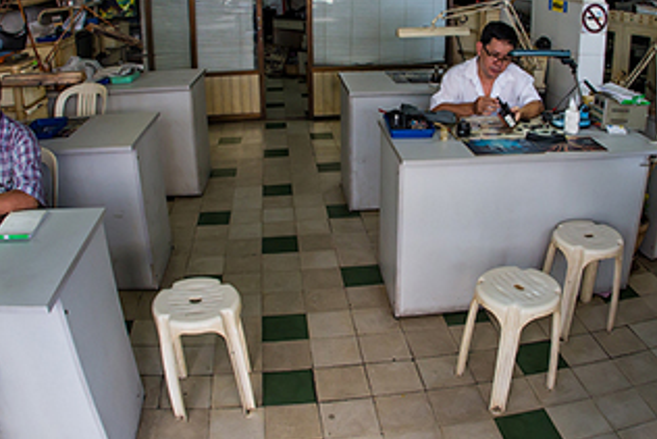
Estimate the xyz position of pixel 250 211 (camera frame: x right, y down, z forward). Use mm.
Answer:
(-557, -81, 4838)

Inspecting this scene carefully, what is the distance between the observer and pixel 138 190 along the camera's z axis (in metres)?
3.60

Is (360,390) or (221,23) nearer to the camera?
(360,390)

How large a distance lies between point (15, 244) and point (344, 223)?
7.97 feet

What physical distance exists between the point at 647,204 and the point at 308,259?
220 cm

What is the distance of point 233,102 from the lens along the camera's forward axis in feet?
22.3

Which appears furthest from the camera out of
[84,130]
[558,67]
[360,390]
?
[558,67]

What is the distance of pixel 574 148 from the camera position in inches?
129

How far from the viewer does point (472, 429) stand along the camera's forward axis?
2785 millimetres

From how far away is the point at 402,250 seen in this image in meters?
3.36

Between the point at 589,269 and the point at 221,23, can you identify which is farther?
the point at 221,23

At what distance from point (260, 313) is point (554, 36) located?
9.01ft

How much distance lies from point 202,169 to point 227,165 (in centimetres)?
60

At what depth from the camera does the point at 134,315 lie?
3.68m

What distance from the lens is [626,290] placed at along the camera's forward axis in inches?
145

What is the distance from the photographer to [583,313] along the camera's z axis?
3.49m

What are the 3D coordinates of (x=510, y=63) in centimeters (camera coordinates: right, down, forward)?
(114, -98, 383)

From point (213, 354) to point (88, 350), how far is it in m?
0.98

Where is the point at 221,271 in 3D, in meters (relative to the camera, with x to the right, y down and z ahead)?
(-0.64, 0.30, 4.07)

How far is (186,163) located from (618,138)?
3.10m

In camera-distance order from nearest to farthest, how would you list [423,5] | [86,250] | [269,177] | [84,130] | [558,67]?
[86,250] < [84,130] < [558,67] < [269,177] < [423,5]

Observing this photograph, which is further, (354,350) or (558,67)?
(558,67)

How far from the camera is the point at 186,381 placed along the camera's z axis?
3163mm
